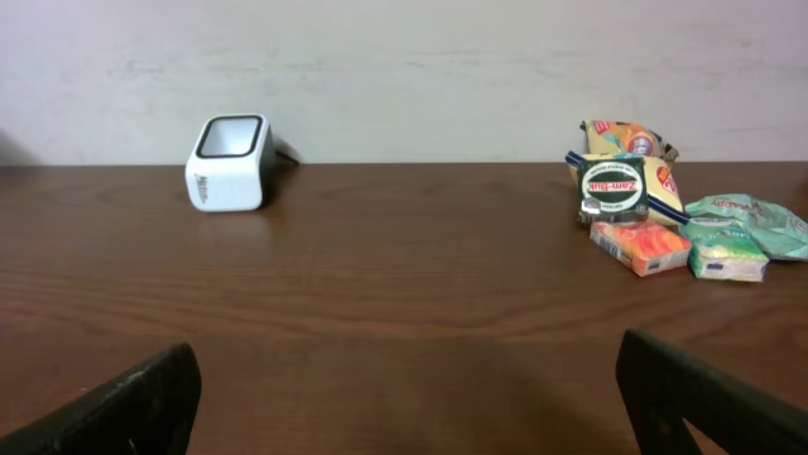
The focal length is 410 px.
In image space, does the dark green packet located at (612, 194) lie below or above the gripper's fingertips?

above

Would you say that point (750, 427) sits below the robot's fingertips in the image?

yes

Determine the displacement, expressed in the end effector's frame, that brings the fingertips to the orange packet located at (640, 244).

right 22.2 cm / down 10.2 cm / forward 26.8 cm

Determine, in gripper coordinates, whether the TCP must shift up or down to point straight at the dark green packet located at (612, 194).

down

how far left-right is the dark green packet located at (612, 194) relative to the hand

right 21.3 cm

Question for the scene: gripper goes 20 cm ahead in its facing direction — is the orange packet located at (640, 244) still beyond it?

yes

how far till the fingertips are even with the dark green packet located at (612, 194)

31.9 cm

